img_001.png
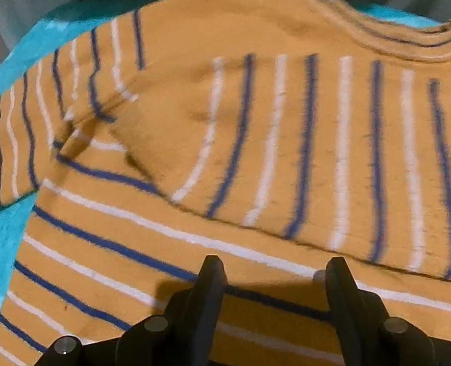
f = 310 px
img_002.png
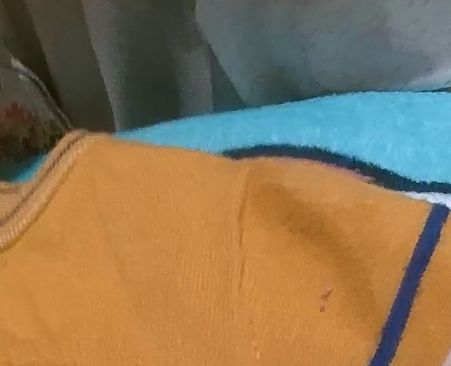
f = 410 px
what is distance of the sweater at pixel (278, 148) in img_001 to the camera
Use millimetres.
171 millimeters.

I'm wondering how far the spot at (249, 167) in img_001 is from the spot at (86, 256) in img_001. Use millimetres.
113 millimeters.

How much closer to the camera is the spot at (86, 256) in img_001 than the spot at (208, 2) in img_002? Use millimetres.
27 millimeters.

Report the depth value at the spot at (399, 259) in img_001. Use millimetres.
132 millimeters.

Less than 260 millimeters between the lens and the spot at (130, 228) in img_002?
Yes.

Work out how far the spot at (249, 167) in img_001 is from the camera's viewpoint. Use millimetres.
171 millimeters.

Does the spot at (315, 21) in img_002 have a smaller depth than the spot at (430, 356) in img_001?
No.

